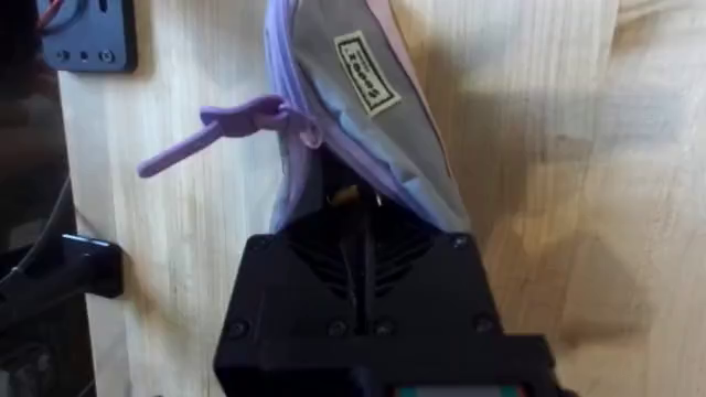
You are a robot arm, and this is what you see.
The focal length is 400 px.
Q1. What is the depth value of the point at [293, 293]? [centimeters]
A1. 13 cm.

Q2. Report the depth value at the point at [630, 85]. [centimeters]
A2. 21 cm.

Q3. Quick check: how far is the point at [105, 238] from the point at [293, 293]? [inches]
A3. 10 in.

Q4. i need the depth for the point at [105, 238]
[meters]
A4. 0.32 m.

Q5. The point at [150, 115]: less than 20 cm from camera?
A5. No.

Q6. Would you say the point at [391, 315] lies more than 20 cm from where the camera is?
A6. No.

